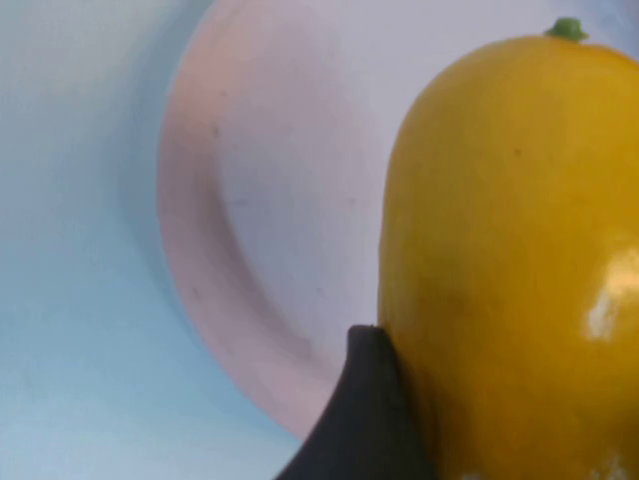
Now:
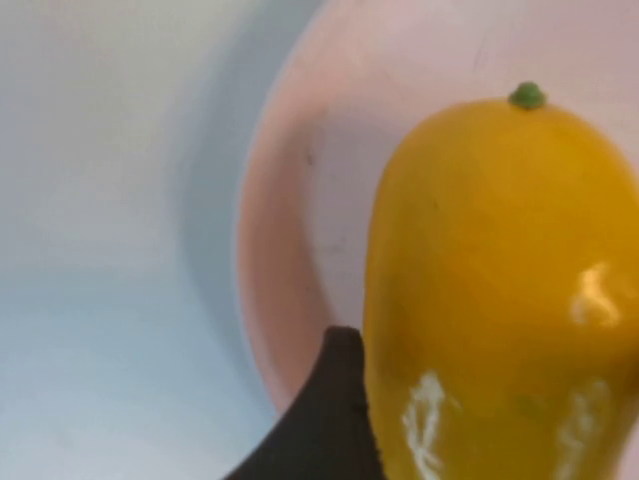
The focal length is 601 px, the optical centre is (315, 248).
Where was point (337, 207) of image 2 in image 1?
[242, 167]
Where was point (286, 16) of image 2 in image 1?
[192, 16]
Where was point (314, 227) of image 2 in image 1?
[224, 184]
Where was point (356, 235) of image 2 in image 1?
[258, 189]
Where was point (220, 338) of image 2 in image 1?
[156, 283]
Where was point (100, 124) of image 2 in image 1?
[51, 108]
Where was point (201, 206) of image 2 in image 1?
[135, 172]
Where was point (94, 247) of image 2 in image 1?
[50, 210]
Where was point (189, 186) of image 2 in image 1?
[125, 156]
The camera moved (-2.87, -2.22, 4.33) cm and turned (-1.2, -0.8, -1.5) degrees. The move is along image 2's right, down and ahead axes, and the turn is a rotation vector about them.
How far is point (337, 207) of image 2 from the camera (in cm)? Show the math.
Match in image 1: (242, 167)
Lens distortion: small
Without the rotation = (242, 167) rotated by (1.2, 0.8, 1.5) degrees = (253, 153)
Shift in x = 253 - 337 = -84 px
Pixels from centre = 253 - 315 = -62 px
Depth = (focal length × move right - pixels from centre × move ahead) / shift = (601 × (-2.87) - (-62) × 4.33) / (-84) = (-1724.87 - (-268.46)) / (-84) = -1456.41 / (-84) = 17.3 cm
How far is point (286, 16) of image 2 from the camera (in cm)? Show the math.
Match in image 1: (192, 16)
Lens distortion: small
Without the rotation = (192, 16) rotated by (1.2, 0.8, 1.5) degrees = (206, -1)
Shift in x = 206 - 286 = -80 px
Pixels from centre = 206 - 315 = -109 px
Depth = (focal length × move right - pixels from centre × move ahead) / shift = (601 × (-2.87) - (-109) × 4.33) / (-80) = (-1724.87 - (-471.97)) / (-80) = -1252.9 / (-80) = 15.7 cm
